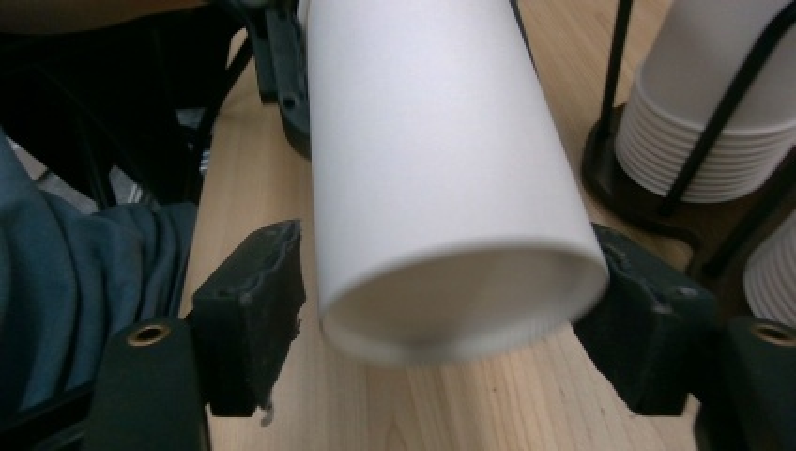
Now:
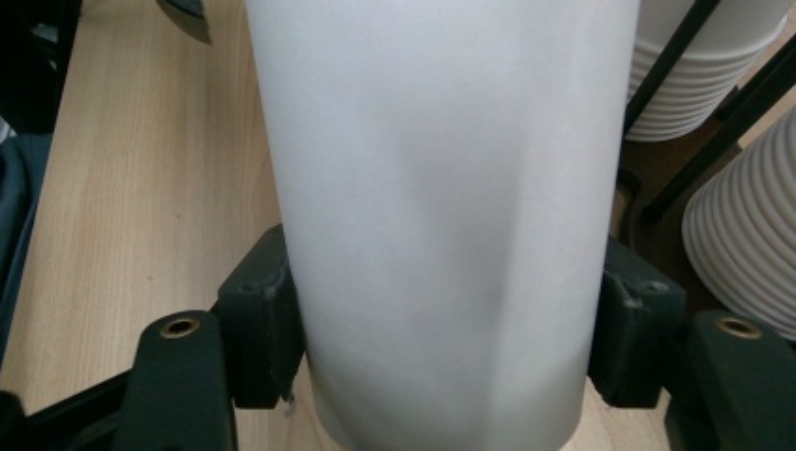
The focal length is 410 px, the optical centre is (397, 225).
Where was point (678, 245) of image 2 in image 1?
[740, 298]
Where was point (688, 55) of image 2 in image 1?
[729, 131]
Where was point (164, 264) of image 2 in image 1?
hidden
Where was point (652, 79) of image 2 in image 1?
[699, 151]
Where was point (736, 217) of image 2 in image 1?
[790, 272]
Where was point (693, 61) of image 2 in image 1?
[734, 136]
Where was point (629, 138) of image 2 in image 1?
[685, 199]
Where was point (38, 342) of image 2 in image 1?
hidden
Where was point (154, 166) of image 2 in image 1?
hidden
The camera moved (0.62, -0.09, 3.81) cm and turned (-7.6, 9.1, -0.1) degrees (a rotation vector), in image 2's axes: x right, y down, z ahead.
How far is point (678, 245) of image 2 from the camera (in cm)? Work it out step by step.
Same point in image 1: (740, 298)
Lens distortion: small
Without the rotation = (740, 298) rotated by (7.6, -9.1, 0.1) degrees = (638, 238)
Disparity in x = 638 − 678 = -40 px
Pixels from centre = 638 − 397 = 241 px
Depth = (focal length × move right − pixels from centre × move ahead) / disparity = (410 × 0.62 − 241 × 3.81) / (-40) = (254.2 − 918.21) / (-40) = -664.01 / (-40) = 16.6 cm
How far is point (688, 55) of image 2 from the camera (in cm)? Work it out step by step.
Same point in image 1: (729, 131)
Lens distortion: small
Without the rotation = (729, 131) rotated by (7.6, -9.1, 0.1) degrees = (643, 86)
Disparity in x = 643 − 688 = -45 px
Pixels from centre = 643 − 397 = 246 px
Depth = (focal length × move right − pixels from centre × move ahead) / disparity = (410 × 0.62 − 246 × 3.81) / (-45) = (254.2 − 937.26) / (-45) = -683.06 / (-45) = 15.2 cm
